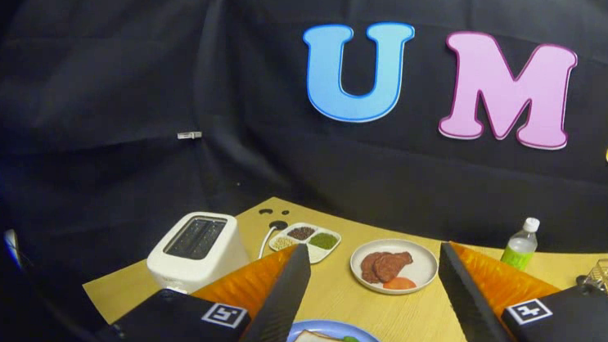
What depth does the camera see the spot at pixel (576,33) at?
about 30.2 cm
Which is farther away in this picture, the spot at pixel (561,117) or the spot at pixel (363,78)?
the spot at pixel (363,78)
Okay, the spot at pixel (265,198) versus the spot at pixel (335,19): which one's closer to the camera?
the spot at pixel (335,19)
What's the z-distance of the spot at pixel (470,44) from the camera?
about 48.7 cm
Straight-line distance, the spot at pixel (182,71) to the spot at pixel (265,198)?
about 68.1 cm
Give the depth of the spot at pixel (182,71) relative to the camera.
about 95.1 cm
